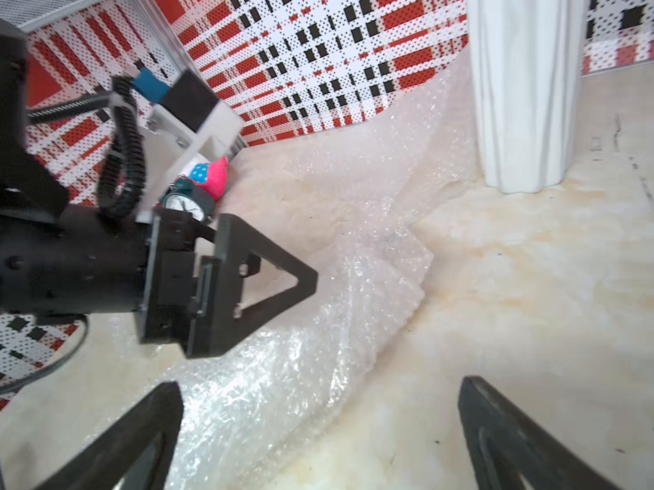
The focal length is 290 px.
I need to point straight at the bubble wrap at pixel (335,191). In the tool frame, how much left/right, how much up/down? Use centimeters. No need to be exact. It's 3cm right and 6cm down in the gripper's frame.
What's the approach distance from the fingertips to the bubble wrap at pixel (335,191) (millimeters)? 410mm.
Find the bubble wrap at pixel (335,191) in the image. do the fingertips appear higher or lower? In the image, the fingertips appear lower than the bubble wrap at pixel (335,191).
